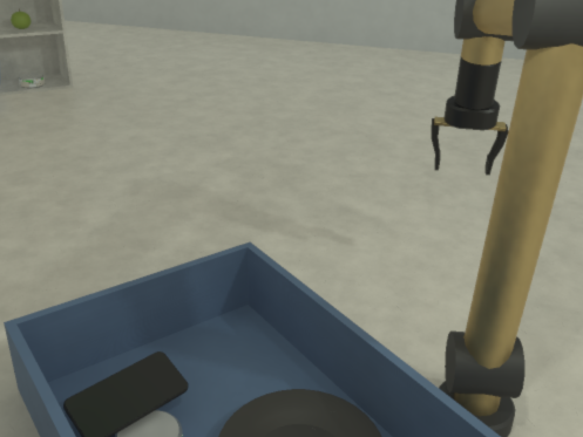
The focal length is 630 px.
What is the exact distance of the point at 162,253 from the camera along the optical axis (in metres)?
1.275

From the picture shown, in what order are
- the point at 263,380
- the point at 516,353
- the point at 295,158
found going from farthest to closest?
1. the point at 295,158
2. the point at 263,380
3. the point at 516,353

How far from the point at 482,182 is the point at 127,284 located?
100.7cm

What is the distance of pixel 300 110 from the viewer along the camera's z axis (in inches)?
82.79

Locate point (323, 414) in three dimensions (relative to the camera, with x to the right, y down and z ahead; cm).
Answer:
(4.4, 27.0, 88.3)

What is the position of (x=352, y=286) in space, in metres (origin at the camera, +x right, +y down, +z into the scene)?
(0.114, 0.127, 1.186)

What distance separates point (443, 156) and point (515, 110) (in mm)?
1145

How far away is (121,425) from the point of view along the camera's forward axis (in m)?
0.814

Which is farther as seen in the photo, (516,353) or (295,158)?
(295,158)

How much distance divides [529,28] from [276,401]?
1.930ft

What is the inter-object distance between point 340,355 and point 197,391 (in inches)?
8.47

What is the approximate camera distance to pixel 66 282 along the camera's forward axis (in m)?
1.176

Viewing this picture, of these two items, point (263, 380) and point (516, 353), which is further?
point (263, 380)

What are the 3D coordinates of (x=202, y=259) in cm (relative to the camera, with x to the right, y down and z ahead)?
(-14.5, 6.7, 103.1)

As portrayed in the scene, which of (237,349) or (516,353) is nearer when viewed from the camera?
(516,353)

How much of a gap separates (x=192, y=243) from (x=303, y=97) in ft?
3.494

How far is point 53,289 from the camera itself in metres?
1.155

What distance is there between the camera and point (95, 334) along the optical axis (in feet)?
3.140

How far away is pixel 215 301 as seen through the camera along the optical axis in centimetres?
107.4

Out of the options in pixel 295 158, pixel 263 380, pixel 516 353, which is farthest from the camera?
pixel 295 158

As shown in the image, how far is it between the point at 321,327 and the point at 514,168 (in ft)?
1.306

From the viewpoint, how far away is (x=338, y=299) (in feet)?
3.768

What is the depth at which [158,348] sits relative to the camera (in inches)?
39.91
